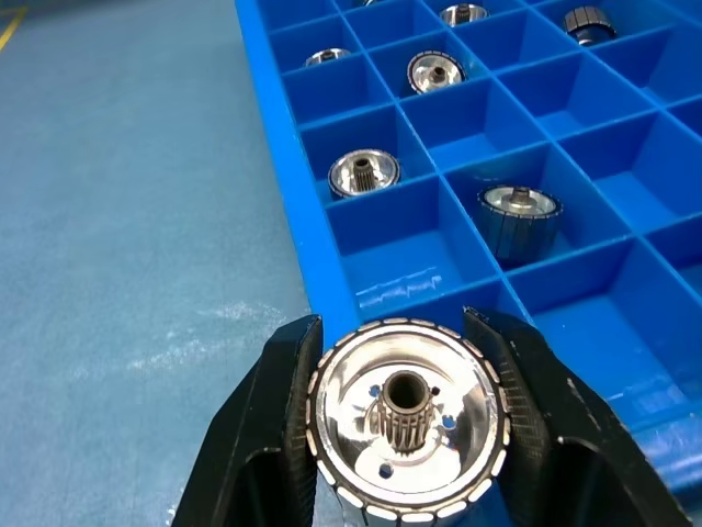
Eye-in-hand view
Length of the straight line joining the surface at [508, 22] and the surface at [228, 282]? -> 9 inches
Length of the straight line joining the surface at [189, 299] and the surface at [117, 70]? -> 10 inches
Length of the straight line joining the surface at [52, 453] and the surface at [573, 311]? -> 9 inches
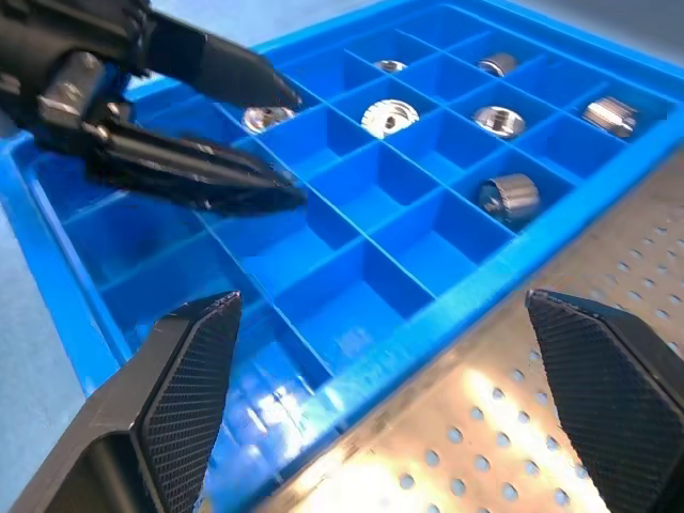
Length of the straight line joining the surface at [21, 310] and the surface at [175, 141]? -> 6 inches
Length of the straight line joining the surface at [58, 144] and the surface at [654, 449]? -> 7 inches
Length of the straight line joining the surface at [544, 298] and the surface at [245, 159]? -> 5 inches
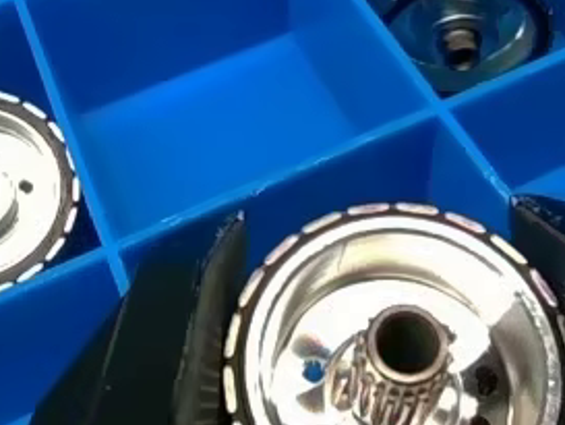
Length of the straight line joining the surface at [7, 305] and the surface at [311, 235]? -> 2 inches
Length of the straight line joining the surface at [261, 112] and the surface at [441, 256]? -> 3 inches
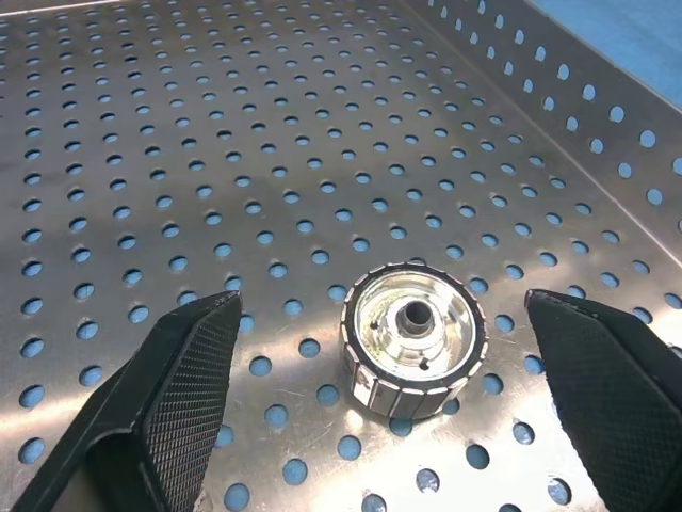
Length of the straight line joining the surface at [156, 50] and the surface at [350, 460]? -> 10 inches
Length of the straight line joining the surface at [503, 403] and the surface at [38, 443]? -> 6 inches
